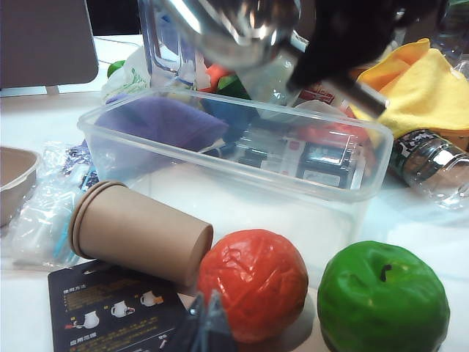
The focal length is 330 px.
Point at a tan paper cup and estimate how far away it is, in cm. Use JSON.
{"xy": [119, 226], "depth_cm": 26.2}
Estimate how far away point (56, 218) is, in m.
0.303
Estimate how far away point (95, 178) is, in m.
0.371
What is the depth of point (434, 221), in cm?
36.0
